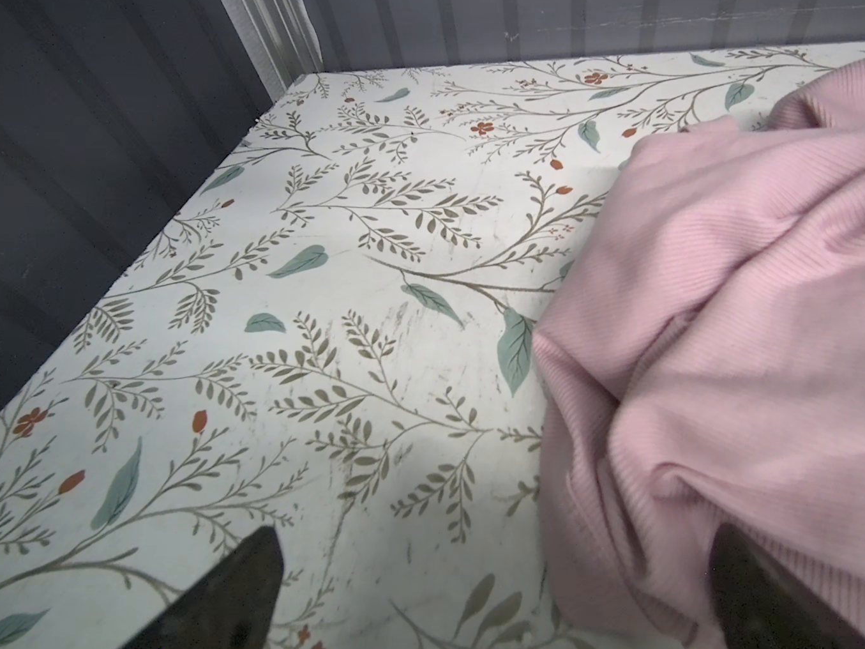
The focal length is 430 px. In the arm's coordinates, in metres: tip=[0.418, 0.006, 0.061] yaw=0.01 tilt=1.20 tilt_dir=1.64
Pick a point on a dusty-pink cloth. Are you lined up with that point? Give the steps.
Dusty-pink cloth: pixel (819, 340)
Going straight down, the gripper lands at: (513, 597)
Gap right in the picture ≈ 0.083 m
Gap up in the picture ≈ 0.038 m
Picture right, in the arm's axes = (cos(yaw), sin(yaw)) = (cos(0.01), sin(0.01)) = (1.000, 0.010)
Picture up, in the arm's axes = (-sin(yaw), cos(yaw)) = (-0.010, 1.000)
Move = gap right * picture right + gap up * picture up = 0.083 * (1.000, 0.010) + 0.038 * (-0.010, 1.000) = (0.083, 0.039) m
Goal = tip + move = (0.418, 0.006) + (0.083, 0.039) = (0.501, 0.045) m
Length of the move = sqrt(0.083^2 + 0.039^2) = 0.092 m
Lined up (within 0.02 m)? 0.092 >= 0.02, so no
